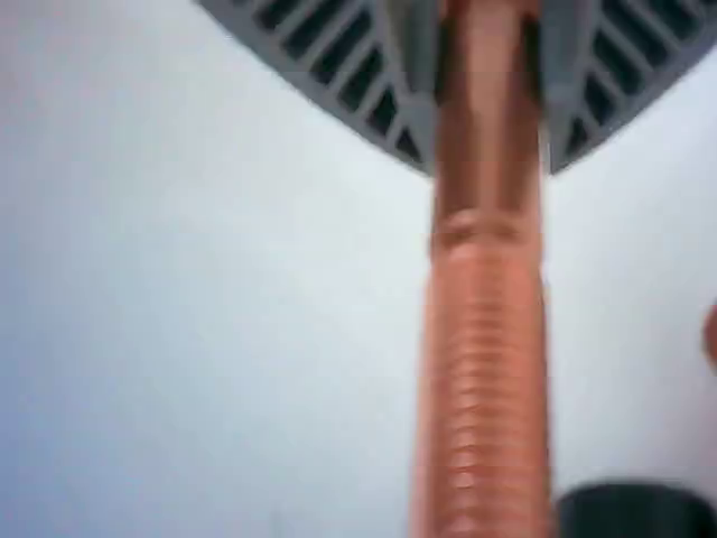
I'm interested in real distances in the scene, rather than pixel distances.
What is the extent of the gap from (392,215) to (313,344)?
5.9cm

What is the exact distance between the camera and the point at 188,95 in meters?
0.144

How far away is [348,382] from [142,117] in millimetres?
116

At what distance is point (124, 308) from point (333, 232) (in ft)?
0.265

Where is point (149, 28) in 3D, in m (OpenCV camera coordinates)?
(-0.056, -0.064, 0.136)

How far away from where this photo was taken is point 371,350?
0.615 ft

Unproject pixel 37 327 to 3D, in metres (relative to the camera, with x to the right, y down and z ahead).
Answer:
(-0.116, 0.021, 0.184)

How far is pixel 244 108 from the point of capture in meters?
0.146

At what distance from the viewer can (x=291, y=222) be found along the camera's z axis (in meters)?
0.163

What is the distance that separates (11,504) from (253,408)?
13.5 centimetres

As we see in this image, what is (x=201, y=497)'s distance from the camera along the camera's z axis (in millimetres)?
229

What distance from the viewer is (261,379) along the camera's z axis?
195 mm

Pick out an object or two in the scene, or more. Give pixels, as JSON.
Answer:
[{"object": "copper bolt", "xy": [485, 369]}]

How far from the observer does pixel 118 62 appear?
5.51 inches

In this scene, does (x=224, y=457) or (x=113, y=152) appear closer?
(x=113, y=152)

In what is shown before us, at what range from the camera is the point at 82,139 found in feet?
0.495
